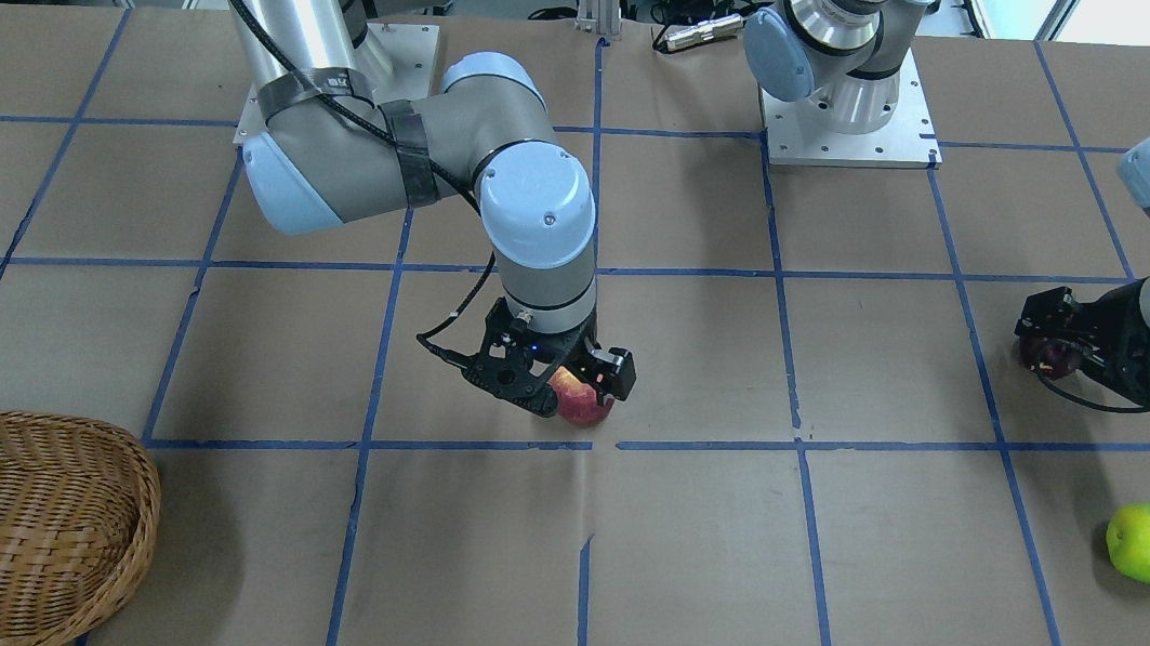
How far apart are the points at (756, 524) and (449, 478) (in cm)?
34.0
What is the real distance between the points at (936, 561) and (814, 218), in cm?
46.8
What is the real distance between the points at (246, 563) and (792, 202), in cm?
78.4
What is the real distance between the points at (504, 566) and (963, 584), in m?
0.48
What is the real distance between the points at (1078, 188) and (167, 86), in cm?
132.3
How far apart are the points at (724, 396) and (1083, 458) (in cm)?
41.8
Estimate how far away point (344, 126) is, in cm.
53.7
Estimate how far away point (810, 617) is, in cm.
76.9
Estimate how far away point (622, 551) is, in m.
0.80
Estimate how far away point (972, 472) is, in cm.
85.9
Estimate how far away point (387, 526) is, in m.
0.80
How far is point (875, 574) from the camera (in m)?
0.80
